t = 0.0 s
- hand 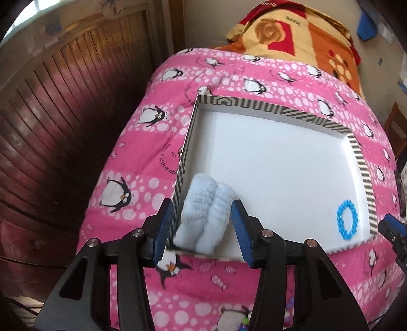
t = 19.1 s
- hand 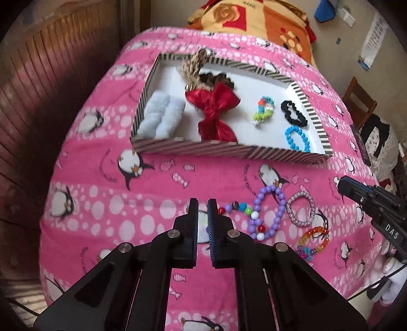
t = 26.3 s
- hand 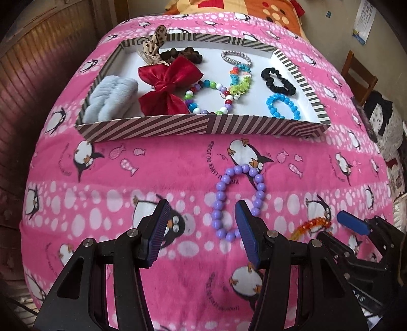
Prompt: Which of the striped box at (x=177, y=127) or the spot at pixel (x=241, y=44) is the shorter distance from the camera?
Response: striped box at (x=177, y=127)

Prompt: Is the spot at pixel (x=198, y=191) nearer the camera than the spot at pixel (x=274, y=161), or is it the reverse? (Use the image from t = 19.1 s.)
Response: spot at pixel (x=198, y=191)

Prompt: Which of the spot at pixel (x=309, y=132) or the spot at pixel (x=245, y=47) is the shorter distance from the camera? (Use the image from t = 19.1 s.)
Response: spot at pixel (x=309, y=132)

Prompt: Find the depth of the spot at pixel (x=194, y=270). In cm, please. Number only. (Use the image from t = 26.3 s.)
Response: 12.0

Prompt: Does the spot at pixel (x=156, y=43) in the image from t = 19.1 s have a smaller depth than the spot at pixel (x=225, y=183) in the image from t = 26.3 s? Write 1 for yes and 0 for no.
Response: 0

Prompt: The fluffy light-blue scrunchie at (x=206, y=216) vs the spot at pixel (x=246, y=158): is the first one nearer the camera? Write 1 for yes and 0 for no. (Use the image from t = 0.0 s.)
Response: 1

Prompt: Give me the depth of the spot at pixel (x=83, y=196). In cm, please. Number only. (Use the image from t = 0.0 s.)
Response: 29.0

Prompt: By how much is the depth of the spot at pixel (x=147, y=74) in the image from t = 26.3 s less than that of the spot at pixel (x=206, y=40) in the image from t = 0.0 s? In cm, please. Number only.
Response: 37.8

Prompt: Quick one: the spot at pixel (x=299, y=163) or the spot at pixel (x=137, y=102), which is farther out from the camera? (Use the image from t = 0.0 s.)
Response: spot at pixel (x=137, y=102)

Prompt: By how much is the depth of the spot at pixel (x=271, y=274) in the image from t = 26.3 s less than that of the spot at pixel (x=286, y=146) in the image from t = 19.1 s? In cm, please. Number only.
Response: 18.9

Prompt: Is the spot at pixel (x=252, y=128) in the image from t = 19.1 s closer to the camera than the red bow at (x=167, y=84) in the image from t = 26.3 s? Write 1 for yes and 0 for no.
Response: 0

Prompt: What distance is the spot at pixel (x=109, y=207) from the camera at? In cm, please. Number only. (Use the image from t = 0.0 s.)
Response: 18.0

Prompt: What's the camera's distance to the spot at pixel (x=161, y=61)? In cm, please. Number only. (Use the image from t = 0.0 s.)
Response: 50.8

